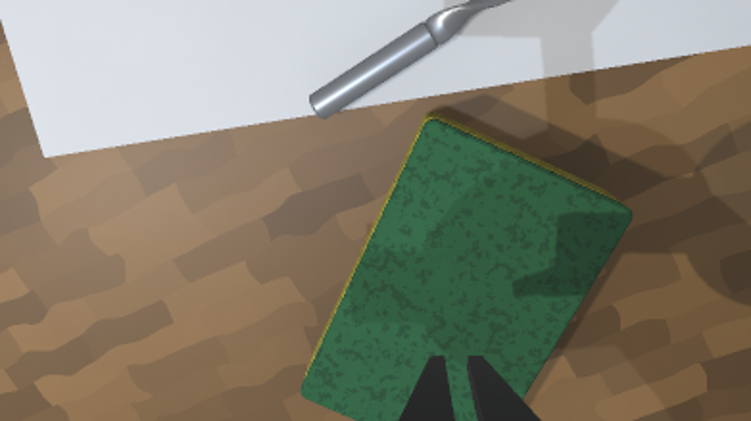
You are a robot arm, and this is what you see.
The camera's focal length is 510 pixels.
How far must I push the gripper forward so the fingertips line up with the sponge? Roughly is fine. 3 cm
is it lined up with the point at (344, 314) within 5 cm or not Yes
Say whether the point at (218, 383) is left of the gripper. Yes
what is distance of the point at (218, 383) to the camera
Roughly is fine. 22 cm
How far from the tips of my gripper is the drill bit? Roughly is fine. 11 cm
